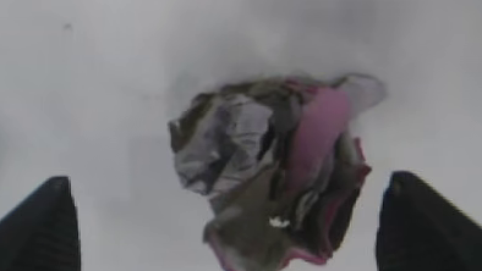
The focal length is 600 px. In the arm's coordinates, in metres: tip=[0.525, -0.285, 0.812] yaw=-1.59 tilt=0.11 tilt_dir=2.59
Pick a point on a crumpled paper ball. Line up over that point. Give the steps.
Crumpled paper ball: pixel (277, 170)
Where the gripper would land: (224, 192)
Gap right in the image ≈ 0.010 m
Gap up in the image ≈ 0.006 m
Image right, in the arm's axes = (cos(yaw), sin(yaw)) = (cos(-1.59), sin(-1.59)) = (-0.019, -1.000)
Image up, in the arm's axes = (-sin(yaw), cos(yaw)) = (1.000, -0.019)
Move = gap right × image right + gap up × image up = 0.010 × (-0.019, -1.000) + 0.006 × (1.000, -0.019) = (0.006, -0.010) m
Goal = tip + move = (0.525, -0.285) + (0.006, -0.010) = (0.531, -0.295) m
Distance to move = √(0.006² + (-0.010)²) = 0.012 m
Lined up before moving (within 0.02 m)? 0.012 < 0.02, so yes
